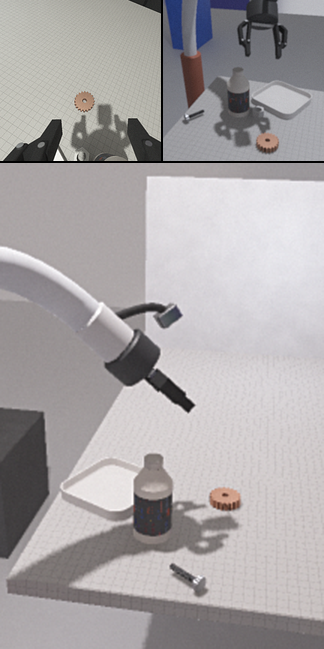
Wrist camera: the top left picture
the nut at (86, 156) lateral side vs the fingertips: left
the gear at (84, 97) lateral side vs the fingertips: left
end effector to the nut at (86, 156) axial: 4.0 inches
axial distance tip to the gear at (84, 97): 7.7 inches
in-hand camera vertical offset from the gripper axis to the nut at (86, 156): down by 6.2 inches
